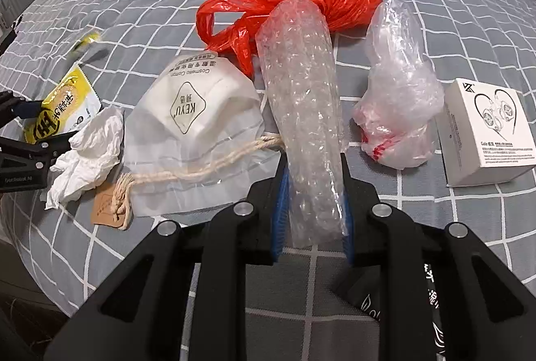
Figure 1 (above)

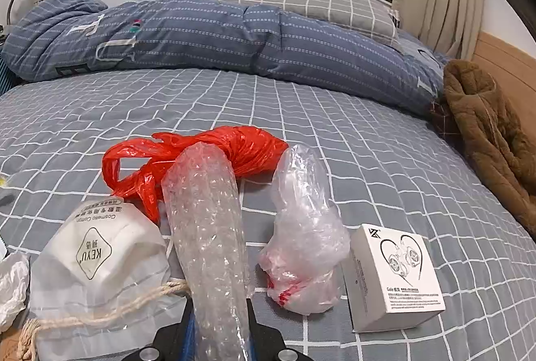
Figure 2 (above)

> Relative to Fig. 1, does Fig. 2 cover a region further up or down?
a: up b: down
a
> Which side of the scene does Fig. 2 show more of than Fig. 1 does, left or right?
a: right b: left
a
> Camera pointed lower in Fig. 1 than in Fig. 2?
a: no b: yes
b
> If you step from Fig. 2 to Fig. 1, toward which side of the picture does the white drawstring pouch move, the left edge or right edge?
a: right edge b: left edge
a
